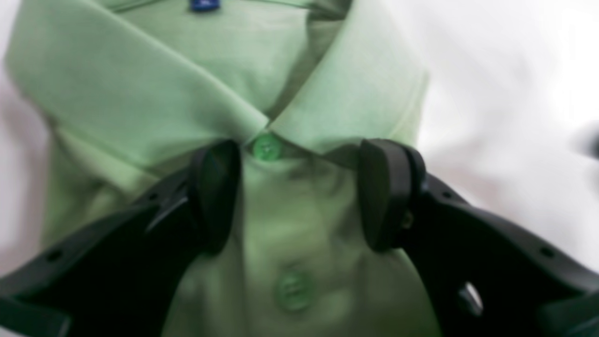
The green button at [267, 144] — how wide is it in reality? In cm, please. Tell me briefly.

About 1.2 centimeters, judging by the image.

If you measured straight from the green button at [267, 144] to the shirt at [281, 73] with a ruler, what would you get? In cm, please. Answer in a sentence.

My estimate is 3.3 centimeters.

Tell me the distance from the camera to the shirt at [281, 73]. In cm, please. Tell me briefly.

About 11.1 centimeters.

